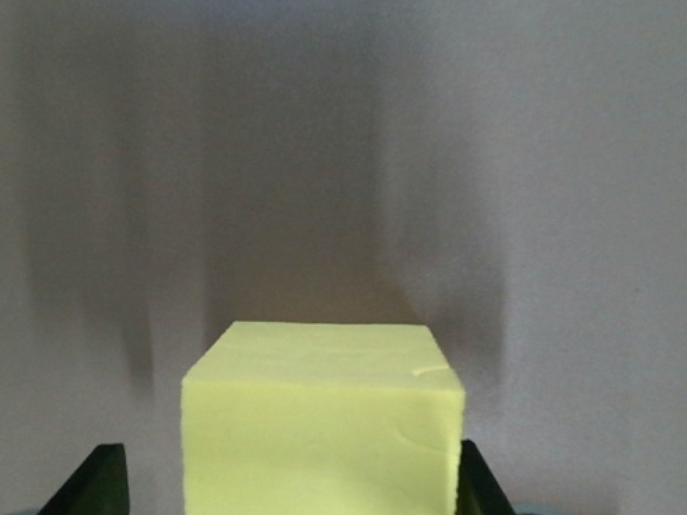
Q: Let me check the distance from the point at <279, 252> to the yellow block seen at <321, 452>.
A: 74 millimetres
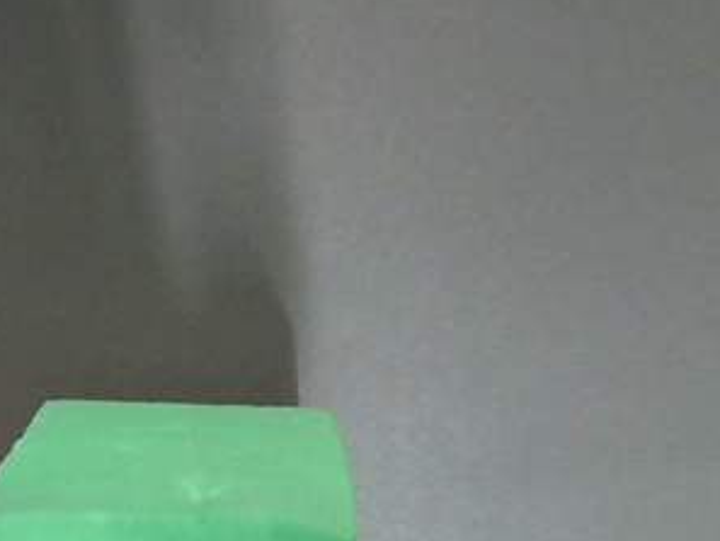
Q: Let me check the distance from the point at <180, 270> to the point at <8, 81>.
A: 56 millimetres
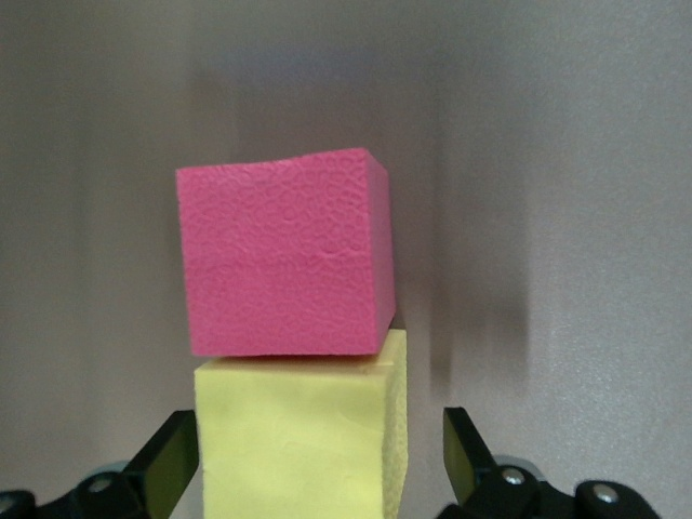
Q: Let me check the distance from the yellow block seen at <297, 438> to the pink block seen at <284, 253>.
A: 55 millimetres
